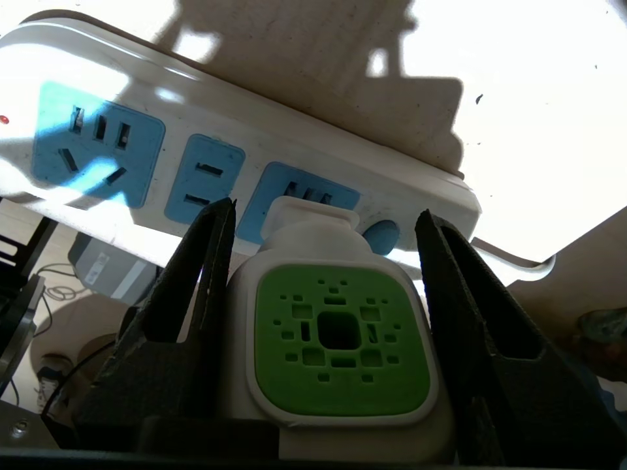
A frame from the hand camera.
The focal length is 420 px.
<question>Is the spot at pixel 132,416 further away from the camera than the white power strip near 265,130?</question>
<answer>No</answer>
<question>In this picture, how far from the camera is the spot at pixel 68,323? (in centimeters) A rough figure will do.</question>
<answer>132 cm</answer>
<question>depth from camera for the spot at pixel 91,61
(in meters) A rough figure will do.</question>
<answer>0.13 m</answer>
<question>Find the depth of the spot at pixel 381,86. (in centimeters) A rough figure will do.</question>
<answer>15 cm</answer>
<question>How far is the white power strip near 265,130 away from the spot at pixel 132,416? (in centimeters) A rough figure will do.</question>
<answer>11 cm</answer>
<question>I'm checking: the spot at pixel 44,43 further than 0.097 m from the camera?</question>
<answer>Yes</answer>
